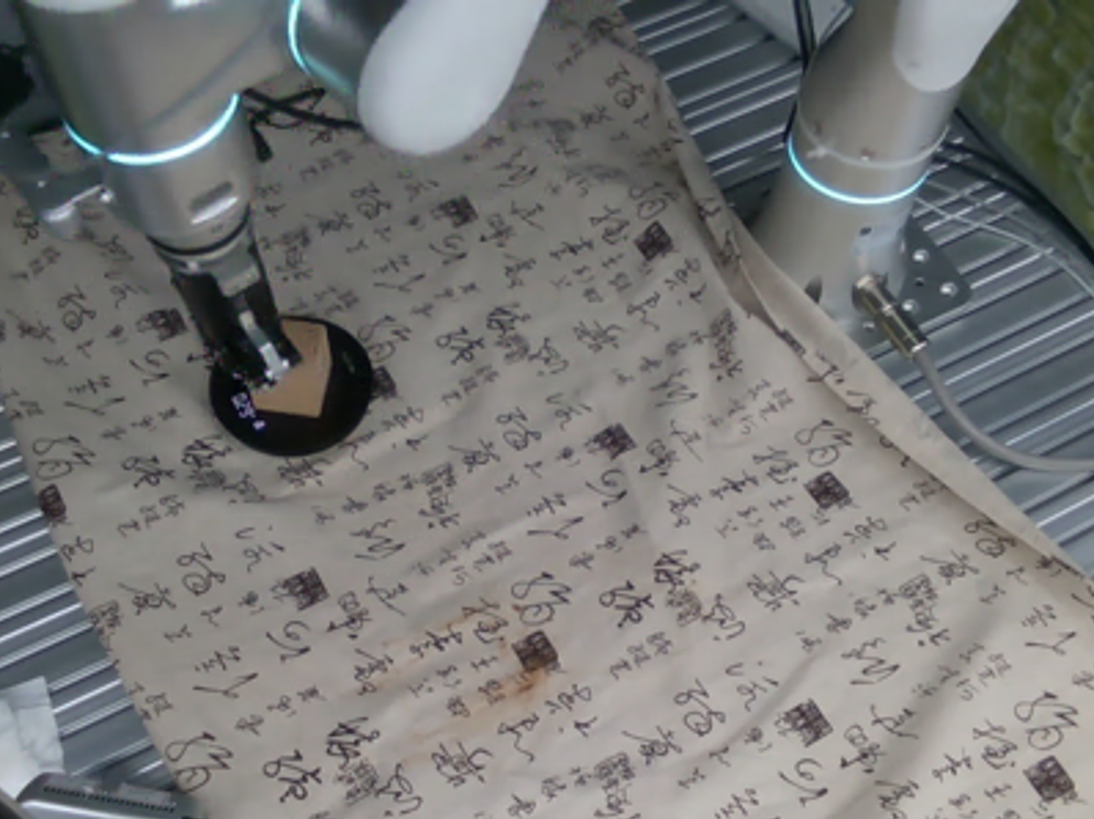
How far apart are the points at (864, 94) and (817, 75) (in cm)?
5.4
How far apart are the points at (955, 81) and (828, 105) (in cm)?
9.7
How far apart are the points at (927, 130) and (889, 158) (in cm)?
3.6
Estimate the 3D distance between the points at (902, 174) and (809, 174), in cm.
7.8
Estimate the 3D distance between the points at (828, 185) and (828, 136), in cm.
5.1
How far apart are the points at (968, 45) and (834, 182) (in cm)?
16.4
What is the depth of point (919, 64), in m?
0.938
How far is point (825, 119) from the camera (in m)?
1.029
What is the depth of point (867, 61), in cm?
96.3
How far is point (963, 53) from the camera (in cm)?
94.6
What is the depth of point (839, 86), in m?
0.998
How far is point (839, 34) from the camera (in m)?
0.985
